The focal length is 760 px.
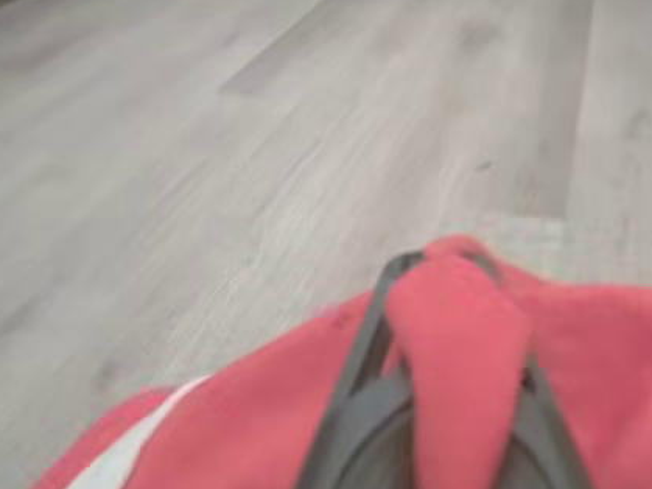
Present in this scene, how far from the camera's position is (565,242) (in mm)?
1081

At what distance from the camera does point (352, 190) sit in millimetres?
1236

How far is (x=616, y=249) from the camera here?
1059mm

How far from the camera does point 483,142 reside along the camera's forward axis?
1.346 m

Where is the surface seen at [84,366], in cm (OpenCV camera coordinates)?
(-28.0, 14.4, 95.5)

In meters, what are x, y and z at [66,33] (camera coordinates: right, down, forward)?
(-0.608, -0.502, 1.889)

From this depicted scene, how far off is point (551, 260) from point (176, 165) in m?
0.655

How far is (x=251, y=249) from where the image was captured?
1.123 m

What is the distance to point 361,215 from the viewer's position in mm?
1180

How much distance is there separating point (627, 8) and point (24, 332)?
1675mm

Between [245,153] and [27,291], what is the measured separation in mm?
441

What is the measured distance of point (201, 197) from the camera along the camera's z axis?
1247mm

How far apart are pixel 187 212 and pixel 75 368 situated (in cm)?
33.4

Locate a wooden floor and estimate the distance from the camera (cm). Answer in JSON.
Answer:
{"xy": [67, 89], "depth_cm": 162.2}

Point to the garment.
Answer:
(626, 382)

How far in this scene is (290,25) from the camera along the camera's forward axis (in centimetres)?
188.3
